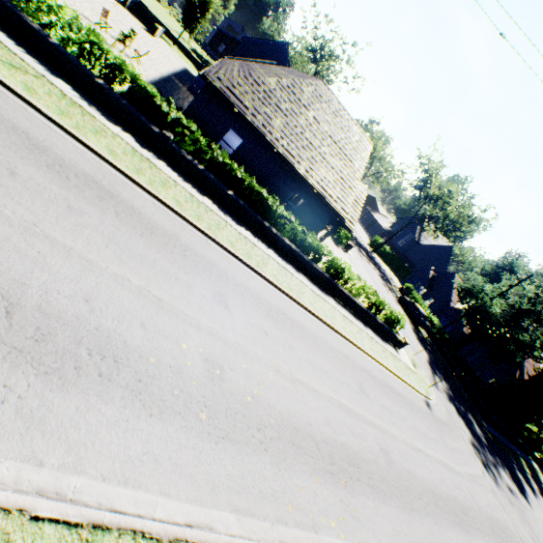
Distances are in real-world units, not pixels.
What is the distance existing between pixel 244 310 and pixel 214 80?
36.3 feet

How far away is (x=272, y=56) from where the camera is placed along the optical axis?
158 ft

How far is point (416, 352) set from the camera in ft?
89.4

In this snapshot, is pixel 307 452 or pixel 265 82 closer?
pixel 307 452

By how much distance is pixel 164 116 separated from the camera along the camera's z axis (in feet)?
42.1

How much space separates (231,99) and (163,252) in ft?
31.6

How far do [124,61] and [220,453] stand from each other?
13.9 meters

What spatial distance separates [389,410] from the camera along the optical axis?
14.5 meters

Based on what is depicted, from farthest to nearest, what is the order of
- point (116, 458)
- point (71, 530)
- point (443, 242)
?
point (443, 242) → point (116, 458) → point (71, 530)

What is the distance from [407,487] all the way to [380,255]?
49112 millimetres

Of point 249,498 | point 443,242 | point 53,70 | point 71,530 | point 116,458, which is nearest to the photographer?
point 71,530

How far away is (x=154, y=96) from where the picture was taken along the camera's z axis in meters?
12.4

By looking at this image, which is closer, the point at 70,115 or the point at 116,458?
the point at 116,458

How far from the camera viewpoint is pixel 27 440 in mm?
4304

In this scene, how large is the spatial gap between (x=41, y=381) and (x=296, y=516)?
5803 mm

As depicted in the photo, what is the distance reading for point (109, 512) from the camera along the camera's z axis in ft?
14.4

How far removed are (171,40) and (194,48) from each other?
56.4ft

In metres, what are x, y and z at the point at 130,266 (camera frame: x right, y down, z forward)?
(-3.55, -0.15, 7.80)

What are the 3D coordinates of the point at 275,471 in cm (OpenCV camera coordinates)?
(10, 453, 721)

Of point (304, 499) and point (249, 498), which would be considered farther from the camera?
point (304, 499)

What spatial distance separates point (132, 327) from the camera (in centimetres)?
671

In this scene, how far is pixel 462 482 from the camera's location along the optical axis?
1552 cm

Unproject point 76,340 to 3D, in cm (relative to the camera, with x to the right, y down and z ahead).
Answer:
(-351, 123, 563)
